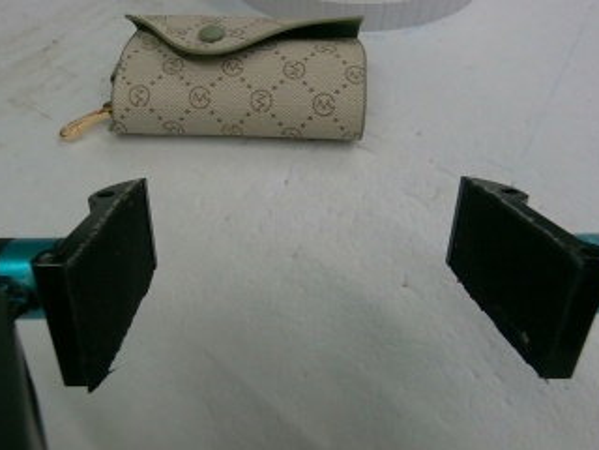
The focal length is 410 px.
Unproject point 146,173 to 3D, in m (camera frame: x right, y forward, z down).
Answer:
(-0.061, 0.159, -0.021)

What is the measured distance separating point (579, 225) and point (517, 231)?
0.089 m

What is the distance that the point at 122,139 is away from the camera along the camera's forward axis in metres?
0.169

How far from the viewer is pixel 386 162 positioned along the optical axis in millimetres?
167

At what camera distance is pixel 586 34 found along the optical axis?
0.226m

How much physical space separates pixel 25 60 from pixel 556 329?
248 millimetres

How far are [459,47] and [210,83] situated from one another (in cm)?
13.6

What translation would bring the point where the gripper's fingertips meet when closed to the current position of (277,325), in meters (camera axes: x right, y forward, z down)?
(-0.007, 0.013, 0.025)

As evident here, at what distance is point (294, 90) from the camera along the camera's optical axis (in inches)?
6.15

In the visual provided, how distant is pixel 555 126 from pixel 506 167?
0.037m

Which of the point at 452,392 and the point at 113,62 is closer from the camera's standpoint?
the point at 452,392

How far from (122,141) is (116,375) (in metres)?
0.099

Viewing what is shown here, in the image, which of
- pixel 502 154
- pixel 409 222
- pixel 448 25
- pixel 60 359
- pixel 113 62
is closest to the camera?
pixel 60 359

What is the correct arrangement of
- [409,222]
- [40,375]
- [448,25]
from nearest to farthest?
[40,375] < [409,222] < [448,25]

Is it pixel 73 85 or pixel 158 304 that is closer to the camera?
pixel 158 304

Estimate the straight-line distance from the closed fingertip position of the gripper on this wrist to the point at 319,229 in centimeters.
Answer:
3.5

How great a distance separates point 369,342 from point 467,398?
0.097 ft

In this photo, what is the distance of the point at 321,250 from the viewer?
5.58 inches

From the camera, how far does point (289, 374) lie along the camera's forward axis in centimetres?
11.8

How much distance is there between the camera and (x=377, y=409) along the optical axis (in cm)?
11.3

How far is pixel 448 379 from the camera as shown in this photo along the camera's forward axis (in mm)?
119

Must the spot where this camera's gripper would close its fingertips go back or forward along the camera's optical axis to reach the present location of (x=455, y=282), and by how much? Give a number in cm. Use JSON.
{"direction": "forward", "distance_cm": 2.4}

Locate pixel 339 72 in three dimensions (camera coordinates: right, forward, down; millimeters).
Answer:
(15, 158, -59)

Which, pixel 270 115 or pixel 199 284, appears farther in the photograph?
pixel 270 115

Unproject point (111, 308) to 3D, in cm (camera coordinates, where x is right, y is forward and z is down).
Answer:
(-3.8, 8.0, 1.7)

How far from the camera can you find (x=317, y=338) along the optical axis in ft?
0.407

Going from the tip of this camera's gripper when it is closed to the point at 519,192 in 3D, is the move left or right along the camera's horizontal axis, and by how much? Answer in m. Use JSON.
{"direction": "right", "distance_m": 0.049}
